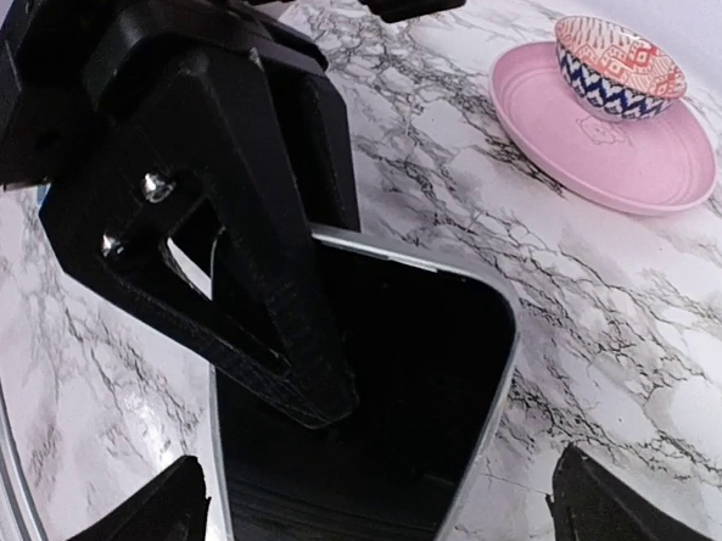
In the image, to move the pink plate at pixel (x=630, y=177) to the patterned bowl at pixel (x=617, y=66), is the direction down or up? Up
Which direction should the gripper move sideways to give the pink plate at pixel (x=630, y=177) a wide berth? Left
Using the pink plate at pixel (x=630, y=177) as the baseline, is the phone at pixel (x=410, y=384) farther from the camera or closer to it? Closer
To get to the pink plate at pixel (x=630, y=177), what vertical direction in the photo does the phone at pixel (x=410, y=384) need to move in? Up
Where the phone at pixel (x=410, y=384) is the reference, is the pink plate at pixel (x=630, y=177) right or left of it in the photo? Right
